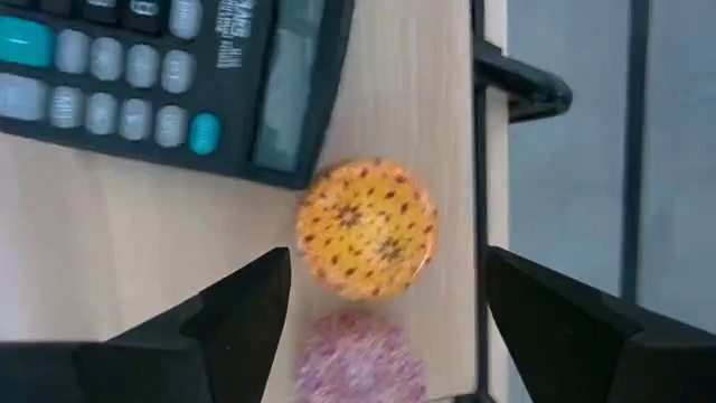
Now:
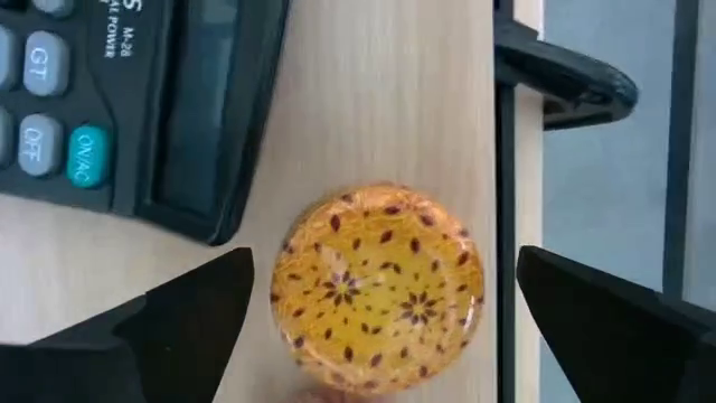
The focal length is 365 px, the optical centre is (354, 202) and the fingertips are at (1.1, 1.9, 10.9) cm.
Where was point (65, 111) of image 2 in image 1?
[190, 103]
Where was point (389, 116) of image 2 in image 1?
[398, 108]
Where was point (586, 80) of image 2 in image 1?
[535, 86]
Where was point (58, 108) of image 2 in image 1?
[186, 101]
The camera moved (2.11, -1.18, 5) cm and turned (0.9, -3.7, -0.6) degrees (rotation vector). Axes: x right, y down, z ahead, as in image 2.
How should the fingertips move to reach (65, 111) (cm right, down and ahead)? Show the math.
Match in image 1: (190, 103)
Lens distortion: small
Without the rotation = (190, 103) rotated by (-0.9, 3.7, 0.6) degrees = (219, 110)
Shift in x = 219 - 65 = 154 px
Pixels from centre = 219 - 354 = -135 px
Depth = (focal length * move right - pixels from centre * move ahead) / shift = (365 * 2.11 - (-135) * 5) / 154 = (770.15 - (-675)) / 154 = 1445.15 / 154 = 9.4 cm
Right of the camera = (x - centre x) * depth / focal length = (65 - 354) * 9.4 / 365 = -7.4 cm
Down from the camera = (y - centre y) * depth / focal length = (111 - 202) * 9.4 / 365 = -2.3 cm
Offset = (right, down, depth) - fingertips = (-7.4, -2.3, 9.4) - (1.1, 1.9, 10.9) = (-8.5, -4.2, -1.5) cm
Between the fingers? no
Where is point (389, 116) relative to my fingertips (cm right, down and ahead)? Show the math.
Match in image 1: (398, 108)
Lens distortion: small
Without the rotation = (398, 108) rotated by (-0.9, 3.7, 0.6) degrees = (423, 114)
Shift in x = 423 - 389 = 34 px
Pixels from centre = 423 - 354 = 69 px
Depth = (focal length * move right - pixels from centre * move ahead) / shift = (365 * 2.11 - 69 * 5) / 34 = (770.15 - 345) / 34 = 425.15 / 34 = 12.5 cm
Right of the camera = (x - centre x) * depth / focal length = (389 - 354) * 12.5 / 365 = 1.2 cm
Down from the camera = (y - centre y) * depth / focal length = (116 - 202) * 12.5 / 365 = -2.9 cm
Offset = (right, down, depth) - fingertips = (1.2, -2.9, 12.5) - (1.1, 1.9, 10.9) = (0.1, -4.8, 1.6) cm
Between the fingers? no
